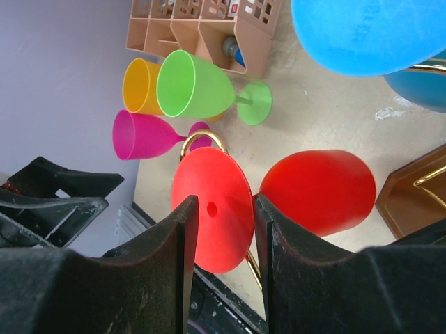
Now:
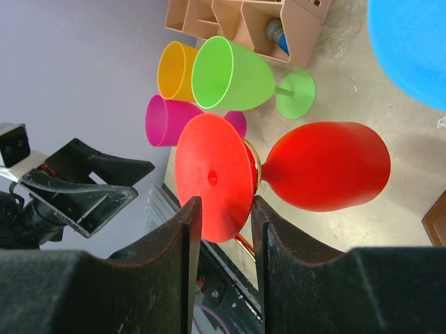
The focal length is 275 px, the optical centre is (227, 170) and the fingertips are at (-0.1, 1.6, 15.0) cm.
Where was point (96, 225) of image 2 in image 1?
[66, 240]
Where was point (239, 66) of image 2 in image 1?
[201, 76]
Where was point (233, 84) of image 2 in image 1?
[196, 93]
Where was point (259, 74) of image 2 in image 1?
[220, 83]
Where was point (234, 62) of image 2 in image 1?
[196, 73]
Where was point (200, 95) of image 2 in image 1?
[165, 105]
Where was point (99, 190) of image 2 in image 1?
[67, 203]
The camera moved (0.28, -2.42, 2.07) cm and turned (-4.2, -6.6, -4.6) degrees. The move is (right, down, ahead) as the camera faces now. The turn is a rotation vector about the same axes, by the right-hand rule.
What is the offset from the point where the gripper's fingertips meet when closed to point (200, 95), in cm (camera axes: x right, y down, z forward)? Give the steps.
Same point in image 1: (165, 105)
Lens distortion: small
Corrected for the turn = (165, 105) rotated by (4.2, 6.6, 4.6) degrees = (203, 81)
Shift in y = 81 - 95 = -14 px
Pixels from centre = 81 - 170 = -89 px
Depth = (focal length · move down - pixels from centre · move ahead) / shift = (275 · (-2.42) - (-89) · 2.07) / (-14) = (-665.5 - (-184.23)) / (-14) = -481.27 / (-14) = 34.4 cm
Right of the camera = (x - centre x) · depth / focal length = (200 - 227) · 34.4 / 275 = -3.4 cm
Down from the camera = (y - centre y) · depth / focal length = (95 - 170) · 34.4 / 275 = -9.4 cm
Offset = (right, down, depth) - fingertips = (-3.4, -9.4, 34.4) - (-0.1, 1.6, 15.0) = (-3.3, -11.0, 19.4) cm
Would the fingertips close on that exact spot? no
